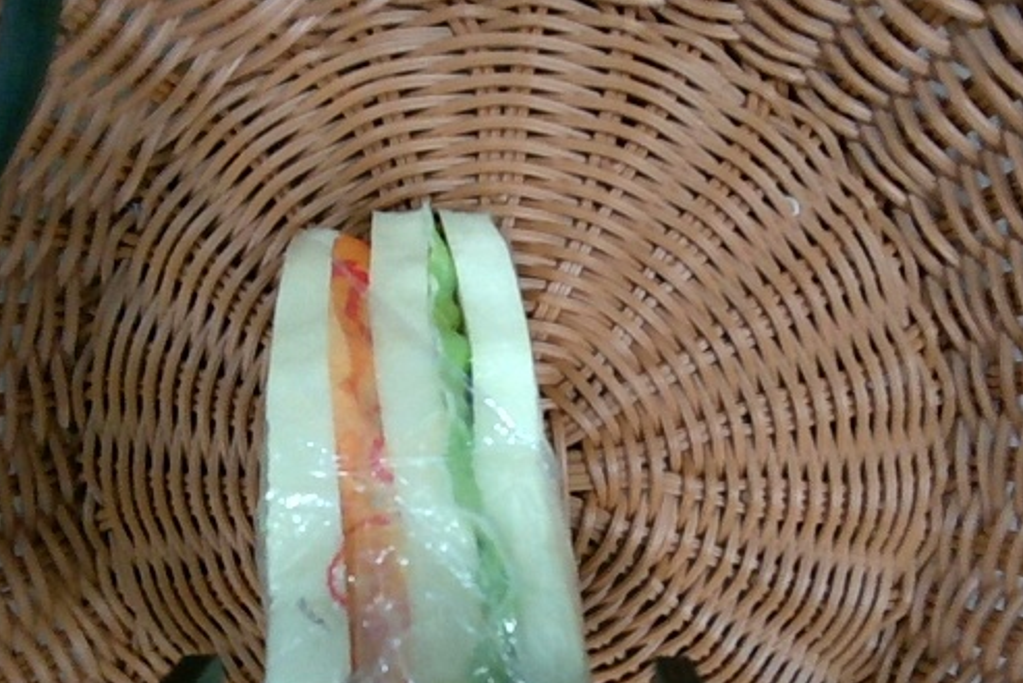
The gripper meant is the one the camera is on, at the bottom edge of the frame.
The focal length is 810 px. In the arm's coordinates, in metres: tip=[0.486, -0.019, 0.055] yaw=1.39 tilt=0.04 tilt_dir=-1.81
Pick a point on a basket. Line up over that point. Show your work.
Basket: pixel (818, 167)
Going straight down, the gripper lands at: (443, 675)
Gap right in the image ≈ 0.084 m
Gap up in the image ≈ 0.104 m
Image right, in the arm's axes = (cos(yaw), sin(yaw)) = (cos(1.39), sin(1.39)) = (0.180, 0.984)
Image up, in the arm's axes = (-sin(yaw), cos(yaw)) = (-0.984, 0.180)
Move = gap right × image right + gap up × image up = 0.084 × (0.180, 0.984) + 0.104 × (-0.984, 0.180) = (-0.087, 0.101) m
Goal = tip + move = (0.486, -0.019) + (-0.087, 0.101) = (0.399, 0.082) m
Distance to move = √((-0.087)² + 0.101²) = 0.133 m
Already lined up (within 0.02 m)? 0.133 ≥ 0.02, so no
